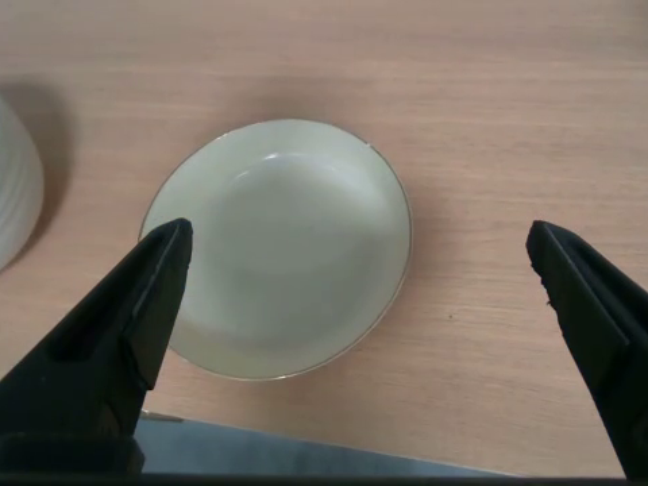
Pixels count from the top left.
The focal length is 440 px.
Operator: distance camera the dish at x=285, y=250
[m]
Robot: 0.269 m
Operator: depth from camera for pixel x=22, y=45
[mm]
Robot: 388 mm
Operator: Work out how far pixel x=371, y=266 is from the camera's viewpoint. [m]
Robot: 0.251 m
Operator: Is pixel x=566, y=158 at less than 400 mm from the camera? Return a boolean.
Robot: true
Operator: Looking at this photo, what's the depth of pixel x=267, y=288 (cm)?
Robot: 26.1 cm
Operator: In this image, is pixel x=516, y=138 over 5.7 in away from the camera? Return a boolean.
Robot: true
